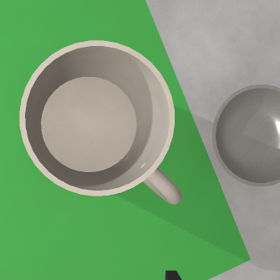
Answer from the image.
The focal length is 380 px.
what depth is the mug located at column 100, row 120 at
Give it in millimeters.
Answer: 318 millimeters.
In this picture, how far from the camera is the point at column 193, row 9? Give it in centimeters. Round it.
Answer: 34 centimeters.
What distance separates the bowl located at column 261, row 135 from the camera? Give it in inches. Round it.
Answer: 13 inches.
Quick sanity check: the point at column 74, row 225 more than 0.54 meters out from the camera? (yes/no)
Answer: No.
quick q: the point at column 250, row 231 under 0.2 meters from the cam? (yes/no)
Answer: No.
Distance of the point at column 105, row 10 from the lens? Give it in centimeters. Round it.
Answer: 32 centimeters.
